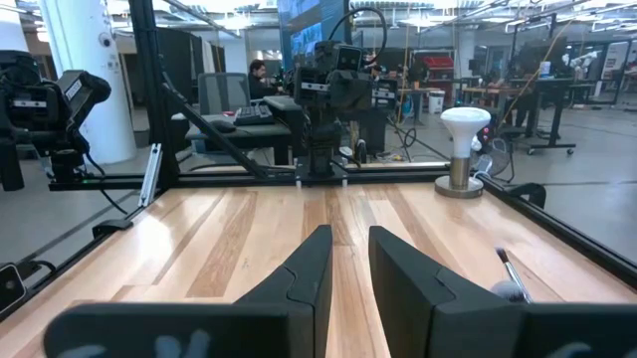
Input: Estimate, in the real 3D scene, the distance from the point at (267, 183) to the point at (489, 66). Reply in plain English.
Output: The direct distance between the point at (267, 183) and the point at (489, 66) works out to 4025 millimeters.
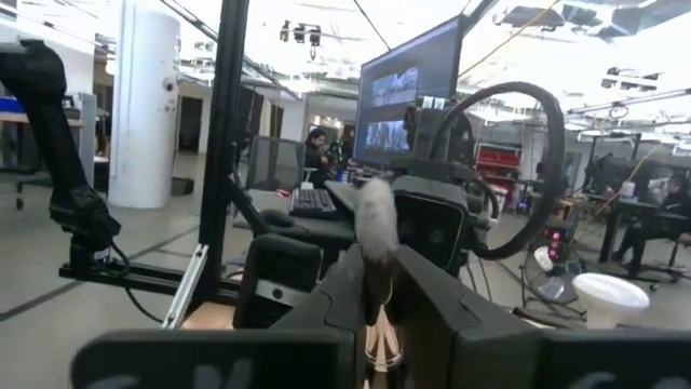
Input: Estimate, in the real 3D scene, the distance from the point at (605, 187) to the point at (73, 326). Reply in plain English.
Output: The direct distance between the point at (605, 187) and the point at (73, 326) works out to 4744 millimeters.
